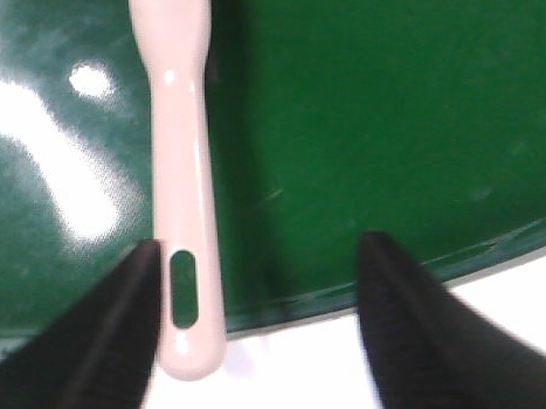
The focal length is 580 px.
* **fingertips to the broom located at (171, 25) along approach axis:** 16.6 centimetres
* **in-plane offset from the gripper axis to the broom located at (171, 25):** 3.8 centimetres to the left and 2.1 centimetres up
